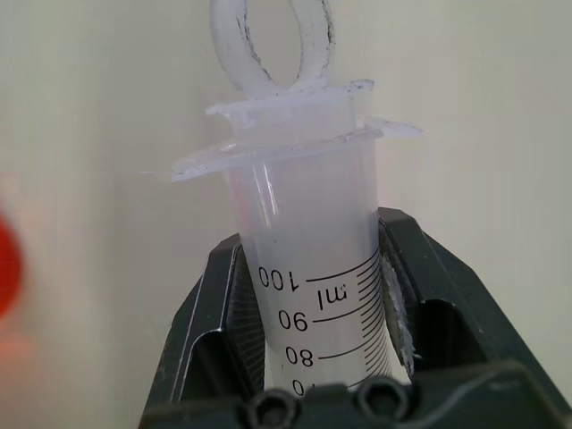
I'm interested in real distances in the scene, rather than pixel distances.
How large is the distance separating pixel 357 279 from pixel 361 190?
0.063 feet

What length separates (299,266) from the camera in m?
0.072

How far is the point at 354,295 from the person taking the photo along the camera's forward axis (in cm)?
7.6

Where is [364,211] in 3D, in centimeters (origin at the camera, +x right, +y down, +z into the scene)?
(1.7, -0.1, 7.3)

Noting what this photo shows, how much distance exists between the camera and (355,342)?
0.261ft

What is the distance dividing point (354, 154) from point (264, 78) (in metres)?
0.024

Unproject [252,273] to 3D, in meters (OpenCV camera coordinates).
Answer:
(-0.006, 0.013, 0.078)

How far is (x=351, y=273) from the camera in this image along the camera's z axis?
0.074m

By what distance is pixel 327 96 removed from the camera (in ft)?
0.219

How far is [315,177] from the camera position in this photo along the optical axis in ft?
0.222

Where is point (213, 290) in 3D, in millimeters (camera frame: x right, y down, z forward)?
(-13, 15, 68)

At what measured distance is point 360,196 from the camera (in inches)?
2.81

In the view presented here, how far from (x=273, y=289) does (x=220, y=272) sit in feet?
0.040

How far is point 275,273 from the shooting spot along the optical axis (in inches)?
2.92

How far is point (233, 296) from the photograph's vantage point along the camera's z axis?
67 millimetres

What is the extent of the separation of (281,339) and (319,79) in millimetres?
57
